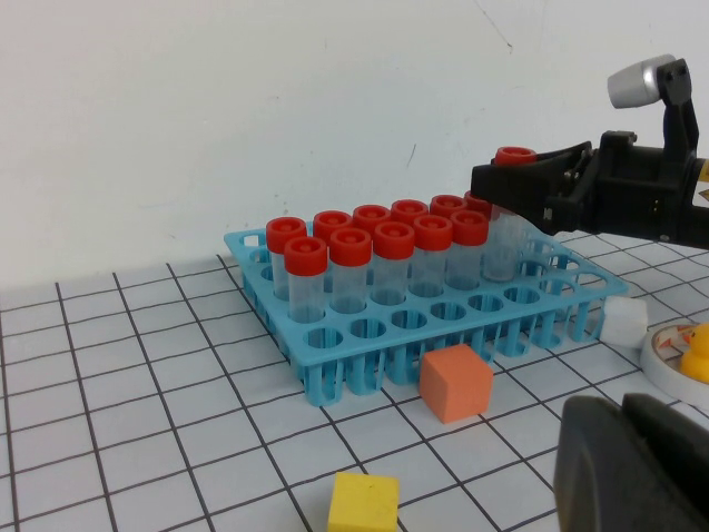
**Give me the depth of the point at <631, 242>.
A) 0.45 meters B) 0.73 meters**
B

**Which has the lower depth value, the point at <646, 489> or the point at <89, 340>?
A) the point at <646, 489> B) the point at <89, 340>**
A

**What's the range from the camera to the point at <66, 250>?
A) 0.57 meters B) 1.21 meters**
A

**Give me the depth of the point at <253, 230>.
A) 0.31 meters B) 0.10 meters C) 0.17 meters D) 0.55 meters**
D

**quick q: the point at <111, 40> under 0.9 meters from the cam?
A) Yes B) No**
A

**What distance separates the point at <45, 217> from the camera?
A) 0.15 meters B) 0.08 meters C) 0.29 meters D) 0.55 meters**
D

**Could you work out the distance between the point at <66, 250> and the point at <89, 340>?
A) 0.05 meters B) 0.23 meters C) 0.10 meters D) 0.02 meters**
C

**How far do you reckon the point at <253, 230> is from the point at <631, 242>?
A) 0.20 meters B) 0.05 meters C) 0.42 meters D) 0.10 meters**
C

